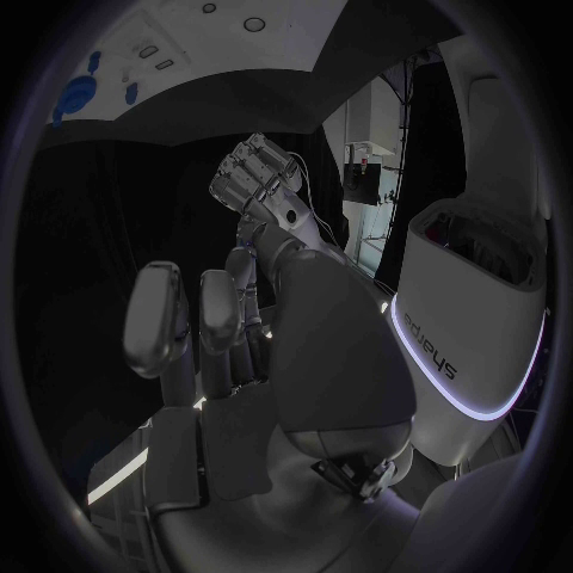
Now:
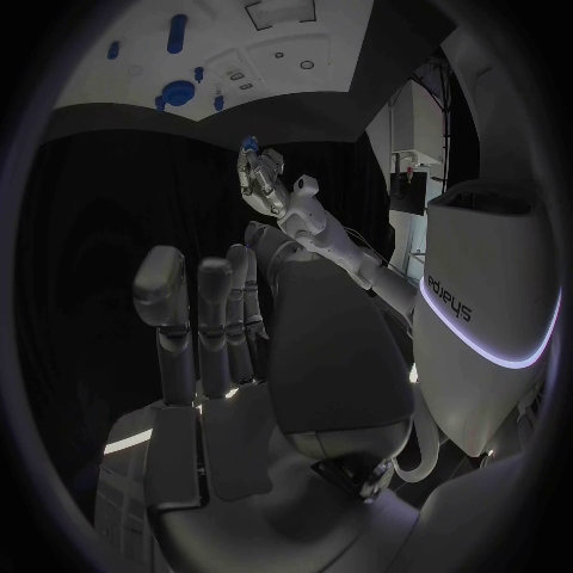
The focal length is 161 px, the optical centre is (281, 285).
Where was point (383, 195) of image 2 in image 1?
[337, 186]
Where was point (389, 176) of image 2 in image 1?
[343, 167]
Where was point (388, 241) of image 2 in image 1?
[342, 231]
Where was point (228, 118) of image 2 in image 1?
[150, 109]
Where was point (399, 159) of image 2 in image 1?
[353, 150]
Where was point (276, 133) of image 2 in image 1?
[216, 123]
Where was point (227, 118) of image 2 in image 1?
[148, 109]
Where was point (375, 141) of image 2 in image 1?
[329, 131]
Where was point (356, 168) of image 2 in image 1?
[308, 160]
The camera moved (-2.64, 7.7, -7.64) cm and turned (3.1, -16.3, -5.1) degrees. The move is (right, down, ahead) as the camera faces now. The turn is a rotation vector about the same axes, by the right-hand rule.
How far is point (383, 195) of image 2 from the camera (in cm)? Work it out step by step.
Match in image 1: (337, 186)
Lens distortion: too large to triangulate
Depth ≈ 126.2 cm
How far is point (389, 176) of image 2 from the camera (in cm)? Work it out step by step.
Match in image 1: (343, 167)
Lens distortion: too large to triangulate
Depth ≈ 124.2 cm
